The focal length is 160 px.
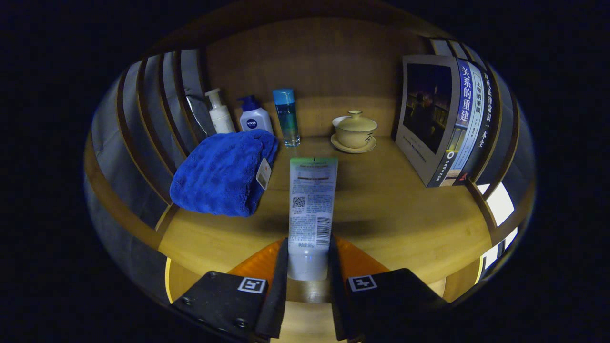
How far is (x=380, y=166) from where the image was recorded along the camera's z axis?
0.284 m

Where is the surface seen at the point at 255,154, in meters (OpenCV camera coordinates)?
(-0.098, -0.049, 0.270)

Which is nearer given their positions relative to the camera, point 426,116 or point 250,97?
point 426,116

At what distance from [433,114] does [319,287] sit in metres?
0.335

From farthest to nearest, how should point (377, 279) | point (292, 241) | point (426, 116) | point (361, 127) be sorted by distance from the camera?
point (361, 127) → point (426, 116) → point (292, 241) → point (377, 279)

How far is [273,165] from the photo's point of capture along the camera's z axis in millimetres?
329

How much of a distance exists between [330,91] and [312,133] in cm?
14.2

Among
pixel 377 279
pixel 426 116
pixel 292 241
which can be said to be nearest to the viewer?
pixel 377 279

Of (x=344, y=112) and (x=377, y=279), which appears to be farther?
(x=344, y=112)

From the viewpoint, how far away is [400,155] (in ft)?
0.998

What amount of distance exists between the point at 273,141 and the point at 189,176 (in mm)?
207

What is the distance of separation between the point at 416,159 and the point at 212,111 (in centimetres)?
48.9

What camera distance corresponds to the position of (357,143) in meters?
0.314

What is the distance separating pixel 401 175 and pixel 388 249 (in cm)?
16.2

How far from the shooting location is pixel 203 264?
0.167m

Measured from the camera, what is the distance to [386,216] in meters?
0.204

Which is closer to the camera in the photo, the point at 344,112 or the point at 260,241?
the point at 260,241

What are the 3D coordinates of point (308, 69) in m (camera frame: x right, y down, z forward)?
(-0.003, -0.277, 0.267)

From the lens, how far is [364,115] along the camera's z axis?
0.347 m

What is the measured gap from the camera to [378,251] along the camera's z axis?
168mm

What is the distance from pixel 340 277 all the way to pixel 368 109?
39.0 cm

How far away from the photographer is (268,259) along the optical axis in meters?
0.098

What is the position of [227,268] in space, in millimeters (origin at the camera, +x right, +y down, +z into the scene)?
(-120, 152, 167)
